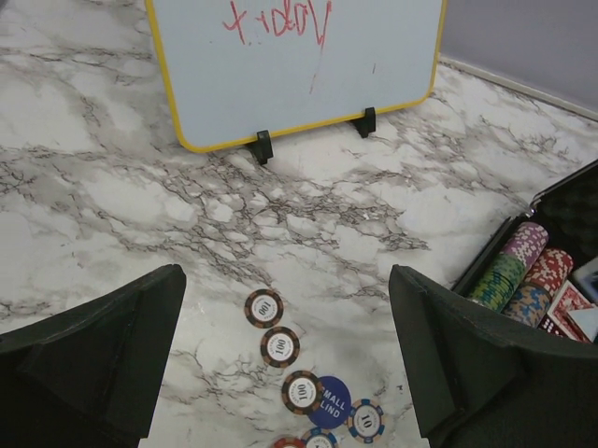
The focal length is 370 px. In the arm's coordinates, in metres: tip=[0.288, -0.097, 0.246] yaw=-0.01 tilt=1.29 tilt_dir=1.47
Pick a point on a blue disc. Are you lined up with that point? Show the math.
Blue disc: at (333, 411)
Going straight down, the gripper lands at: (225, 338)
Offset right in the picture: about 0.109 m
Offset up in the picture: about -0.067 m
Picture right, in the arm's axes = (cos(yaw), sin(yaw)) = (cos(-0.01), sin(-0.01)) = (1.000, -0.010)
Picture up, in the arm's axes = (-sin(yaw), cos(yaw)) = (0.010, 1.000)
Move = offset right * picture right + offset up * picture up = 0.109 * (1.000, -0.010) + (-0.067) * (0.010, 1.000) = (0.108, -0.068) m
Goal = tip + move = (0.288, -0.097) + (0.108, -0.068) = (0.396, -0.165) m
Distance to move = sqrt(0.108^2 + (-0.068)^2) = 0.128 m
Lined up (within 0.02 m)? 0.128 >= 0.02, so no
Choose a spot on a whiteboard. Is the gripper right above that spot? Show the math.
Whiteboard: at (281, 67)
Going straight down, the gripper lands at: (225, 338)
Offset right in the picture: about 0.029 m
Offset up in the picture: about 0.269 m
Picture right, in the arm's axes = (cos(yaw), sin(yaw)) = (cos(-0.01), sin(-0.01)) = (1.000, -0.010)
Picture up, in the arm's axes = (-sin(yaw), cos(yaw)) = (0.010, 1.000)
Move = offset right * picture right + offset up * picture up = 0.029 * (1.000, -0.010) + 0.269 * (0.010, 1.000) = (0.032, 0.269) m
Goal = tip + move = (0.288, -0.097) + (0.032, 0.269) = (0.320, 0.172) m
Distance to move = sqrt(0.032^2 + 0.269^2) = 0.271 m
Lined up (within 0.02 m)? 0.271 >= 0.02, so no
